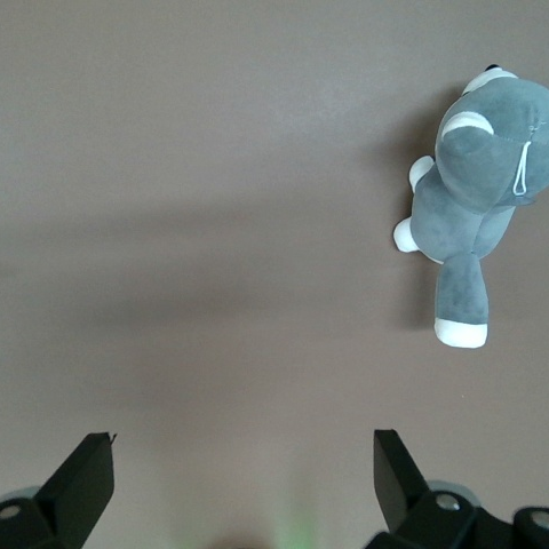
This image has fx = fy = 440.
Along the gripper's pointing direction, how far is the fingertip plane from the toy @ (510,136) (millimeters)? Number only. 217
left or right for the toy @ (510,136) right
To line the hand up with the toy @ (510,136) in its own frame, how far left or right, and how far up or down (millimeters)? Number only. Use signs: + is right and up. [210, 151]
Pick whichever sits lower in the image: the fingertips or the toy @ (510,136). the fingertips
